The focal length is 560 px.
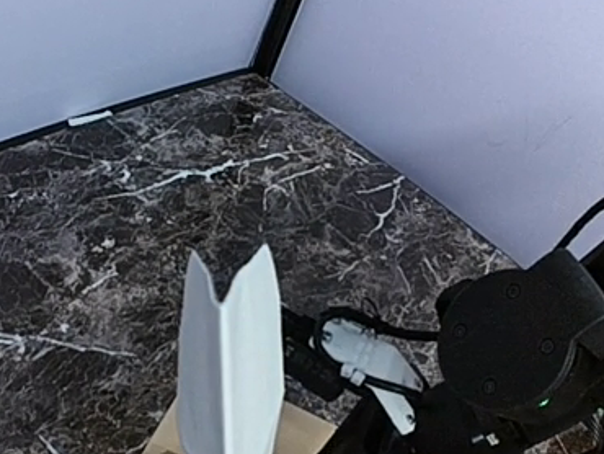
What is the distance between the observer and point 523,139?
0.77 metres

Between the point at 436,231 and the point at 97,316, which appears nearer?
the point at 97,316

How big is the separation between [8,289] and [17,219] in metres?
0.09

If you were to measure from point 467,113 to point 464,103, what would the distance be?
0.050ft

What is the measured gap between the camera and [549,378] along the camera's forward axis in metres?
0.19

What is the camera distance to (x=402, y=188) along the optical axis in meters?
0.79

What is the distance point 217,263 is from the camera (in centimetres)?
54.4

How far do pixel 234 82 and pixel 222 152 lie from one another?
0.20 meters

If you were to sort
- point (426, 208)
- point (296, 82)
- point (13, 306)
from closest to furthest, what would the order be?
point (13, 306) → point (426, 208) → point (296, 82)

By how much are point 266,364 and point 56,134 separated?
0.57 metres

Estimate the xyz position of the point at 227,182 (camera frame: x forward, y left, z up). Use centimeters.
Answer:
(64.5, 8.6, 5.2)

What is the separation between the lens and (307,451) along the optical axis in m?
0.43

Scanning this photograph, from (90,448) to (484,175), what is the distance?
2.214 ft

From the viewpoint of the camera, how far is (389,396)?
0.30 metres

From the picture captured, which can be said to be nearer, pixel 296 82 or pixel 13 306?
pixel 13 306

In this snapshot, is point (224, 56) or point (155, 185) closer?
point (155, 185)

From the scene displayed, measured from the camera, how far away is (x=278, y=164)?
71.6 centimetres

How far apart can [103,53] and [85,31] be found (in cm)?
4.8

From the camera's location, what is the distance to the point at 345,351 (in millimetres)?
296

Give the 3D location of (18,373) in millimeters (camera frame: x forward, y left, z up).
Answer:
(374, 210, -112)

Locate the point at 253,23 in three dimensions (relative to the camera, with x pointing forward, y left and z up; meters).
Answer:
(0.863, 0.072, 0.327)

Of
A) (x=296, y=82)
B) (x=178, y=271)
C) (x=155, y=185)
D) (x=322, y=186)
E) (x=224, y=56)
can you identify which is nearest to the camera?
(x=178, y=271)

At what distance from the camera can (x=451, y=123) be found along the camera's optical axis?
827 millimetres
